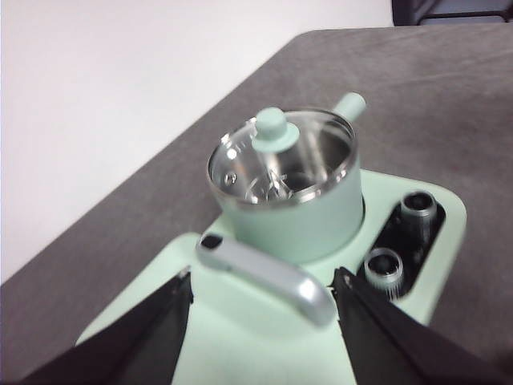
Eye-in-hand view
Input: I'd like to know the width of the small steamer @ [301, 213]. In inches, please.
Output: 5.6 inches
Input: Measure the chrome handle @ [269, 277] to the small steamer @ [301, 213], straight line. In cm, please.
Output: 6.8 centimetres
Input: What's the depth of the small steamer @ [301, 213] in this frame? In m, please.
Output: 0.328 metres
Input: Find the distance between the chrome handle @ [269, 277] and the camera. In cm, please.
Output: 29.2 centimetres
